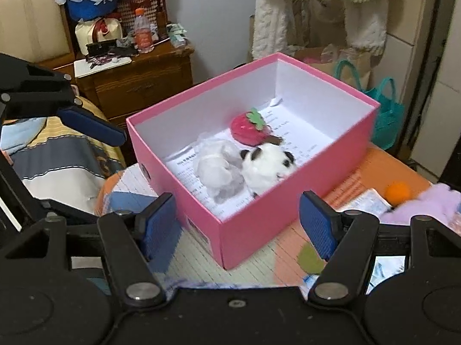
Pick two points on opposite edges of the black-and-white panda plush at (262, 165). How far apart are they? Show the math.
Real span ≈ 6.2 cm
Edges: (244, 179), (284, 150)
Span in the image = √((284 − 244)² + (179 − 150)²) = 49 px
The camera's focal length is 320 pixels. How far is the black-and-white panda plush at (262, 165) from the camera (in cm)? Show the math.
Depth = focal length × real span ÷ span in the image = 320 × 6.2 ÷ 49 = 40.5 cm
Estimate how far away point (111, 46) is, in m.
1.15
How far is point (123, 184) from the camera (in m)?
0.45
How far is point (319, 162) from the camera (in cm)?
35.4
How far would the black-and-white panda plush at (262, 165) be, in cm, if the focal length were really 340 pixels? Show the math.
Depth = focal length × real span ÷ span in the image = 340 × 6.2 ÷ 49 = 43.0 cm
